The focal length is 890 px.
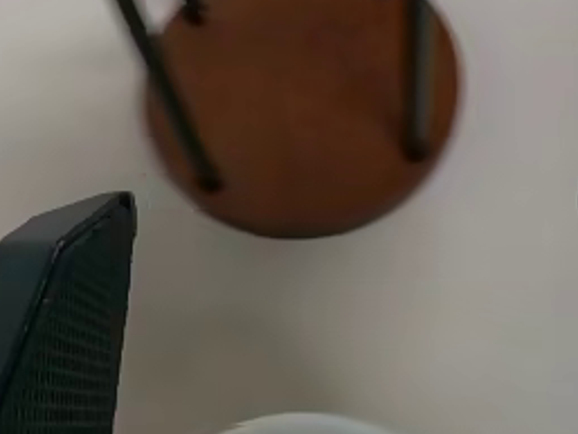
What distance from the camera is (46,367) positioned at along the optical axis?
7.3cm

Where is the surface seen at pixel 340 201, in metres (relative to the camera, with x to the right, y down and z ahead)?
(0.015, -0.005, 0.261)

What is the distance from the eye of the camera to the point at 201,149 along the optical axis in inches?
9.71

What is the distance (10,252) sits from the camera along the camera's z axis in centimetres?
7.9

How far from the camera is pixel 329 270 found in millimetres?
264

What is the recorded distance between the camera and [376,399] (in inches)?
9.78

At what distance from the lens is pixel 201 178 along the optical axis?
263 mm

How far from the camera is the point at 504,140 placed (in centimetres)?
27.4

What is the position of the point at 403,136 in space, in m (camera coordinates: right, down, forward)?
(0.034, -0.024, 0.264)

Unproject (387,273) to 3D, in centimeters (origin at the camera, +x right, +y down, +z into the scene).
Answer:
(2.8, 1.6, 26.4)

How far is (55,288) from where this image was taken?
76mm

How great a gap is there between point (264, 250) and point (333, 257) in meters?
0.021

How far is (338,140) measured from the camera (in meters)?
0.267
